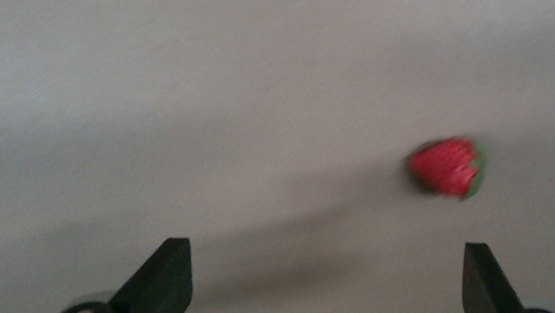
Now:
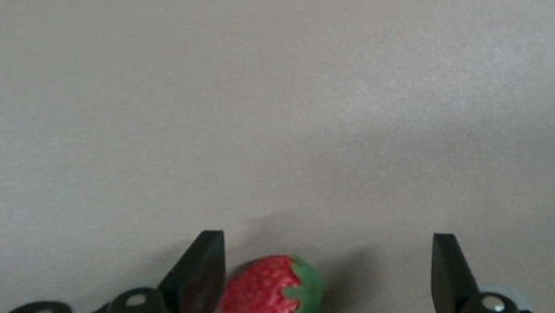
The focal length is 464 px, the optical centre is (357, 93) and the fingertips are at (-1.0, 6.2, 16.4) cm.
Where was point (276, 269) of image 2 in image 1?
[460, 148]
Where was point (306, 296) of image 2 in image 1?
[480, 167]
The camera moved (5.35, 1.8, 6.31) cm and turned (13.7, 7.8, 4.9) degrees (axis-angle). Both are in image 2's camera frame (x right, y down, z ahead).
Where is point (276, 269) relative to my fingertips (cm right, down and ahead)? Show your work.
In image 1: (460, 148)
Lens distortion: small
With the camera's turn undone = (460, 148) rotated by (-13.7, -7.8, -4.9) degrees = (408, 257)
Disparity in x = 408 - 276 = 132 px
Pixels from centre = 408 - 357 = 51 px
Depth = (focal length * move right - pixels from centre * move ahead) / disparity = (464 * 5.35 - 51 * 6.31) / 132 = (2482.4 - 321.81) / 132 = 2160.59 / 132 = 16.4 cm
Right of the camera = (x - centre x) * depth / focal length = (276 - 357) * 16.4 / 464 = -2.9 cm
Down from the camera = (y - centre y) * depth / focal length = (269 - 93) * 16.4 / 464 = 6.2 cm
Offset = (right, down, depth) - fingertips = (-2.9, 6.2, 16.4) - (-1.0, 6.2, 16.4) = (-1.9, 0.0, 0.0) cm
Between the fingers? yes
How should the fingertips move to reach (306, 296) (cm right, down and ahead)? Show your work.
In image 1: (480, 167)
Lens distortion: small
With the camera's turn undone = (480, 167) rotated by (-13.7, -7.8, -4.9) degrees = (431, 275)
Disparity in x = 431 - 306 = 125 px
Pixels from centre = 431 - 357 = 74 px
Depth = (focal length * move right - pixels from centre * move ahead) / disparity = (464 * 5.35 - 74 * 6.31) / 125 = (2482.4 - 466.94) / 125 = 2015.46 / 125 = 16.1 cm
Right of the camera = (x - centre x) * depth / focal length = (306 - 357) * 16.1 / 464 = -1.8 cm
Down from the camera = (y - centre y) * depth / focal length = (296 - 93) * 16.1 / 464 = 7.0 cm
Offset = (right, down, depth) - fingertips = (-1.8, 7.0, 16.1) - (-1.0, 6.2, 16.4) = (-0.8, 0.8, -0.3) cm
Between the fingers? yes
